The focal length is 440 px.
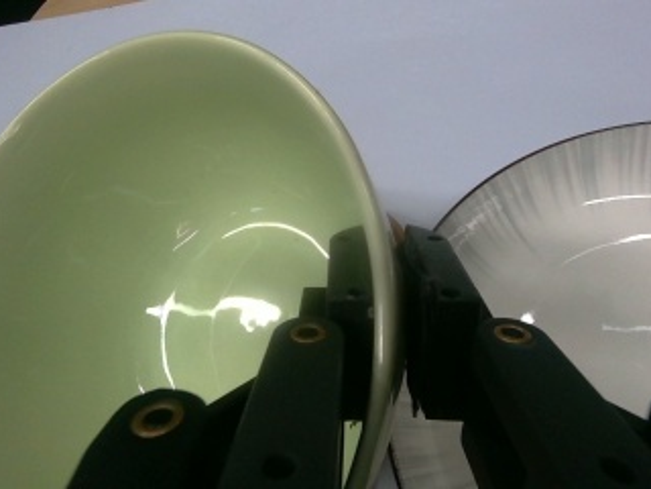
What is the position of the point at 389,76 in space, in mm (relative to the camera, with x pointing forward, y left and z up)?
(262, -38, 100)

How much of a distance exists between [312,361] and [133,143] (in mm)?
95

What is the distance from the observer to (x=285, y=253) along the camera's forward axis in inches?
5.60

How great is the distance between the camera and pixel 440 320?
7.2 cm

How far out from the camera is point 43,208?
137 millimetres

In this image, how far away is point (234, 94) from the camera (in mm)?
101

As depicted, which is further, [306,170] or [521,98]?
[521,98]

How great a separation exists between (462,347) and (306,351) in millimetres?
26

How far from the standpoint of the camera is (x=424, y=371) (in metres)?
0.072

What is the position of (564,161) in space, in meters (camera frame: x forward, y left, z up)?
(0.164, -0.091, 0.031)

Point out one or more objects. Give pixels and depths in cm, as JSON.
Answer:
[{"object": "bowl", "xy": [145, 296], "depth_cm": 16.5}, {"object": "white plate", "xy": [623, 265], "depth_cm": 15.9}]

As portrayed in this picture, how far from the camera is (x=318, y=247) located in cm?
13.7

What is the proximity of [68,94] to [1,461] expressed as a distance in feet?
0.311

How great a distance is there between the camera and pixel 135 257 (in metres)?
0.160

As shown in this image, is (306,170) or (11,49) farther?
(11,49)

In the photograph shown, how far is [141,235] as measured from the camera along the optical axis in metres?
0.158

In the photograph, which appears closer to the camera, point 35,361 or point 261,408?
point 261,408

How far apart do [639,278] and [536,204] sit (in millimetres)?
45
